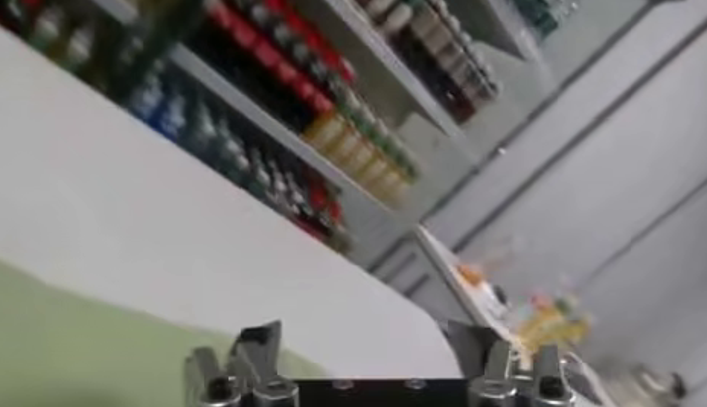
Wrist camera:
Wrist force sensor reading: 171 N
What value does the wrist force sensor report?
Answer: The wrist force sensor reports 171 N.
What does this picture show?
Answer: It shows a blurry, tilted view of stocked shelves and a cluttered counter beyond a white surface, with parts of a gripper at the bottom.
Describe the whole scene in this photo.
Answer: The tilted, blurry view shows shelves packed with rows of bottles or similar containers in red, yellow, green and other colours, beyond a large white surface with a pale green area below it. To the right is a counter holding assorted yellow and orange items, next to a light grey wall or panels. Dark and metallic gripper parts are visible along the bottom edge.
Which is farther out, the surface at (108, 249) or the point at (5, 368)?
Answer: The surface at (108, 249)
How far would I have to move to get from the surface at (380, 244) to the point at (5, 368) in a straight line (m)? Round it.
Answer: 1.5 m
